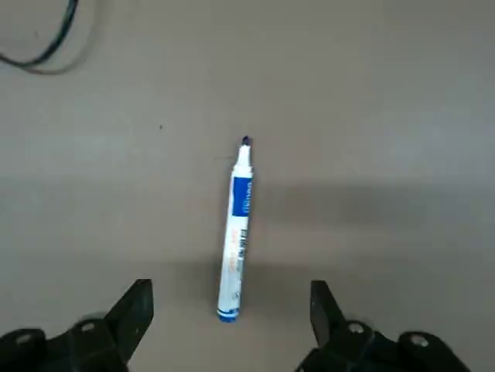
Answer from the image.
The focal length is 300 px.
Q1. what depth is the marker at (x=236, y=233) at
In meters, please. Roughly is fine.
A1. ~0.22 m

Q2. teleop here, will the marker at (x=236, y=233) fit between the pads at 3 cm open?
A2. Yes

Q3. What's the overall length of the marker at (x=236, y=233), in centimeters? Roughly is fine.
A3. ~14 cm

